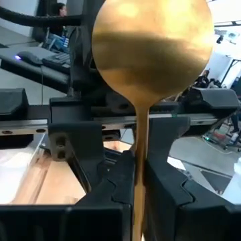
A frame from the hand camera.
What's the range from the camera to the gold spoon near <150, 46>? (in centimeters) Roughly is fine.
9

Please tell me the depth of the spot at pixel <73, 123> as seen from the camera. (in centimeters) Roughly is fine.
13

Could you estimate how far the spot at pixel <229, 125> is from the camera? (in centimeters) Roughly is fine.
470

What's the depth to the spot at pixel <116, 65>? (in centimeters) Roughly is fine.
9

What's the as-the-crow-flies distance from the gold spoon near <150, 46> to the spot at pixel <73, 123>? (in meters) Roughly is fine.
0.07

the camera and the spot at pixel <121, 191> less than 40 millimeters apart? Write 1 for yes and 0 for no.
0

